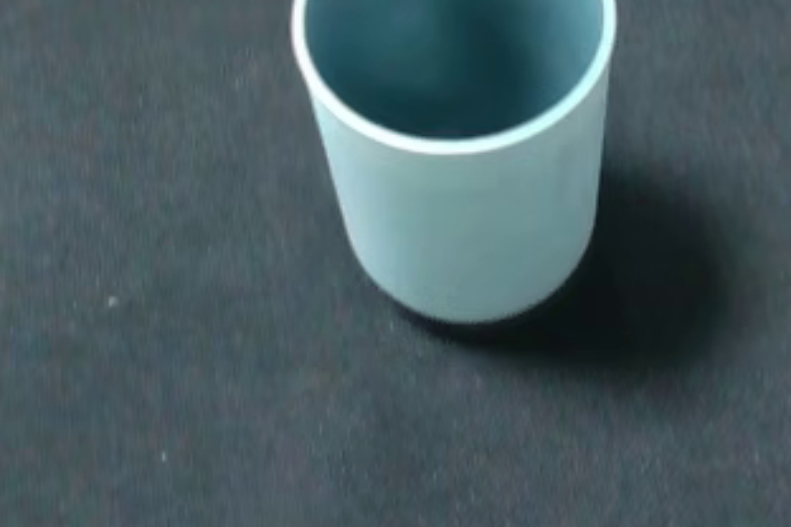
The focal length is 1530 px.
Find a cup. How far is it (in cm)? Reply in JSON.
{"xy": [452, 13], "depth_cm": 37.9}
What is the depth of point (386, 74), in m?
0.388
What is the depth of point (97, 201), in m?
0.426
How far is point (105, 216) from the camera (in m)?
0.423
